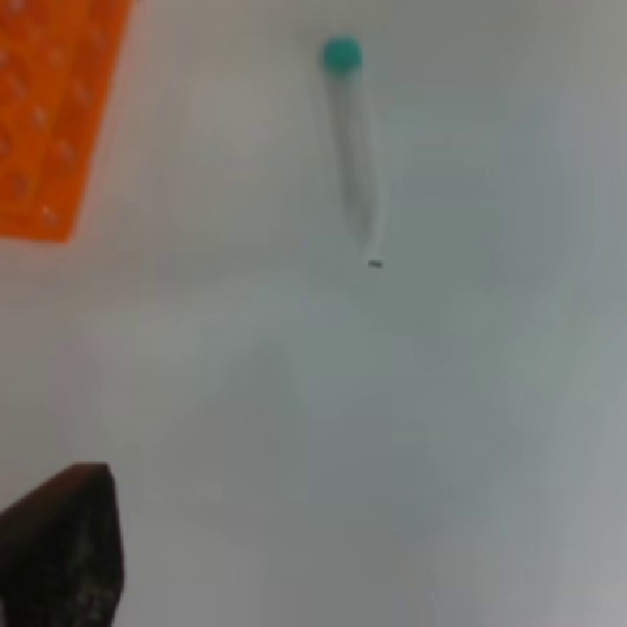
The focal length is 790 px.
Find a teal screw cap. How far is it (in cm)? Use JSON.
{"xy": [342, 51], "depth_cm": 45.0}
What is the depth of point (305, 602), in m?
0.377
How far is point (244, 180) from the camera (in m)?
0.432
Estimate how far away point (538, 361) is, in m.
0.404
